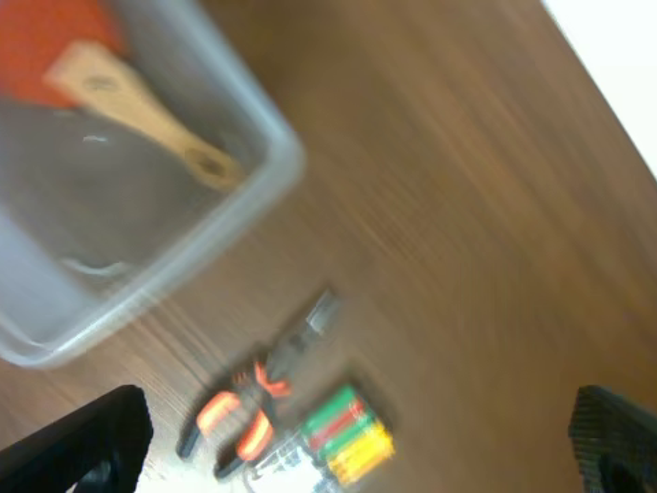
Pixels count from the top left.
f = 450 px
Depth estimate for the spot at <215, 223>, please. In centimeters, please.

34.1

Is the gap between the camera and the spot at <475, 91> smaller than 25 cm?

Nope.

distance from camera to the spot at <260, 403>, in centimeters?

36.0

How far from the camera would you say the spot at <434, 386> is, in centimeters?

38.4

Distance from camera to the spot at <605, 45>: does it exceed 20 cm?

Yep.

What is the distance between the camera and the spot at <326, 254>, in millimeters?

357

